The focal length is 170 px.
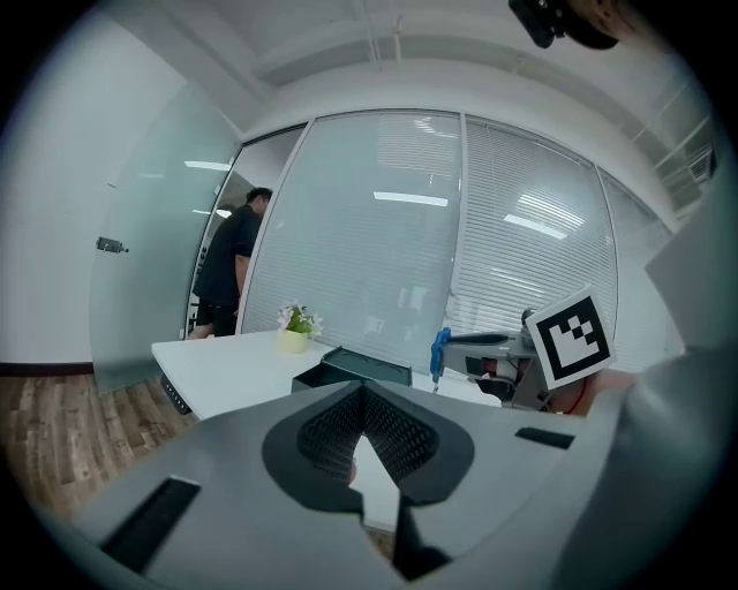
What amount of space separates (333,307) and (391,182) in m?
0.742

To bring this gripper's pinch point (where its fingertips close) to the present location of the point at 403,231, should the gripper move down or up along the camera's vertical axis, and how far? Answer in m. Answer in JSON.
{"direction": "up", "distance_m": 0.372}

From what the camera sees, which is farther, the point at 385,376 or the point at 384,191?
the point at 384,191

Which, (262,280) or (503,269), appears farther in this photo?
(262,280)

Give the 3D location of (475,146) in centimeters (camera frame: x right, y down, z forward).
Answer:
(64.5, -90.1, 75.7)

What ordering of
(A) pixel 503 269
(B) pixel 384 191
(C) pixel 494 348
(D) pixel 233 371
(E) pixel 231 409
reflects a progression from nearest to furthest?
(C) pixel 494 348 < (E) pixel 231 409 < (D) pixel 233 371 < (A) pixel 503 269 < (B) pixel 384 191

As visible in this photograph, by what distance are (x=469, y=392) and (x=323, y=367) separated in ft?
1.922

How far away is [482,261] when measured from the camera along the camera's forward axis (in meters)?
0.718

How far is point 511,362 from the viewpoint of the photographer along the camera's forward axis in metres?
0.139

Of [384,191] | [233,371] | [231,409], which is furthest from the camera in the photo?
[384,191]

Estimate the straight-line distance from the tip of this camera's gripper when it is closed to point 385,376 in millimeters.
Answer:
395

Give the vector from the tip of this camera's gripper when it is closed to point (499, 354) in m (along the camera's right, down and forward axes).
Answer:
(0.126, 0.006, 0.038)

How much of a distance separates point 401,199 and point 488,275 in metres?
0.570

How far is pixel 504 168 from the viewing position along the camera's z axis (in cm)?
71.4

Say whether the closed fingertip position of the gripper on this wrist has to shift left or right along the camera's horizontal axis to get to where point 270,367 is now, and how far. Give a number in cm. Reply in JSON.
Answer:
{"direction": "left", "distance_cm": 30.4}

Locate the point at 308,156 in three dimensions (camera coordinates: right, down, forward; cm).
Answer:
(-42.7, -99.8, 100.7)

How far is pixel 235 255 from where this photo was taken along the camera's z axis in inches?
42.92

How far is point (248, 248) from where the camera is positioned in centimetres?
110.9

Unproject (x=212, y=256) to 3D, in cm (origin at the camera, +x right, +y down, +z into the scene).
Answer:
(-116.5, -29.7, 103.0)

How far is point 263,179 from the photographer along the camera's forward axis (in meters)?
1.925

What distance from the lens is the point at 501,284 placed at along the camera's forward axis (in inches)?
27.22

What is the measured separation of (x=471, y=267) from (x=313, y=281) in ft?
2.582

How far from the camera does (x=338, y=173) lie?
36.70 inches

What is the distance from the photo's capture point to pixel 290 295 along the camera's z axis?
3.037 ft

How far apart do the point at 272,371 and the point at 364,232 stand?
0.733 meters

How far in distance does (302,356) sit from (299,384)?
11.72 inches

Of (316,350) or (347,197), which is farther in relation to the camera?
(347,197)
